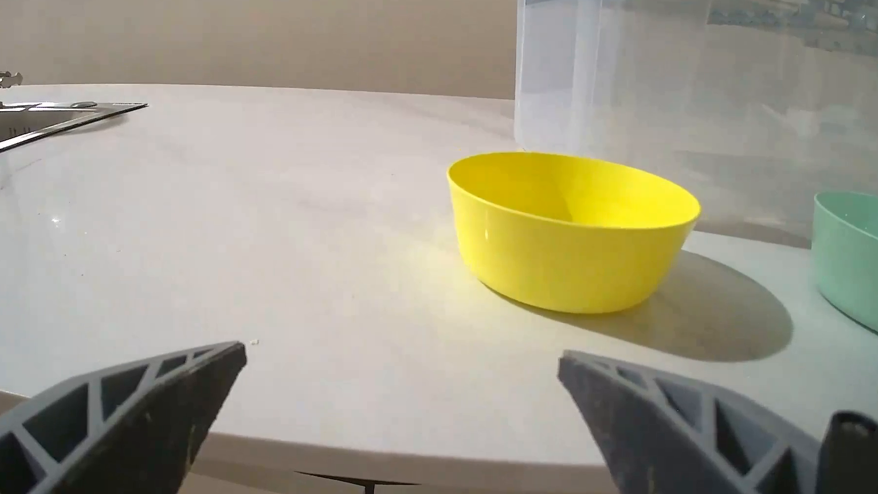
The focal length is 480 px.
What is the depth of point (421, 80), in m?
1.162
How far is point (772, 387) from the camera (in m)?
0.158
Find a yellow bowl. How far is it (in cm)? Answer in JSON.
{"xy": [560, 233], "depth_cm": 17.7}
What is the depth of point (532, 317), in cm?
20.1
